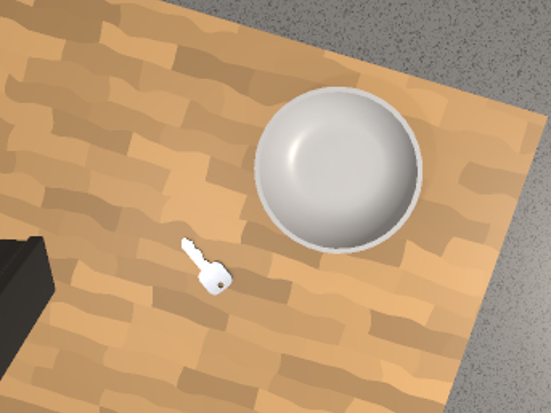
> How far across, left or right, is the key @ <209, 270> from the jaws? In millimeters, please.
left 77 mm
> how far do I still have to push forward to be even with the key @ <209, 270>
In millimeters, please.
roughly 246 mm
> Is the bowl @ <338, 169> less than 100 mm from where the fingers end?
nope
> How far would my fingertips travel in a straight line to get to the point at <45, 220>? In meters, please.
roughly 0.364 m
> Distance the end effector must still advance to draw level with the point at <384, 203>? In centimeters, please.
roughly 24.5 cm
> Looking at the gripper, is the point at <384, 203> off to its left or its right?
right
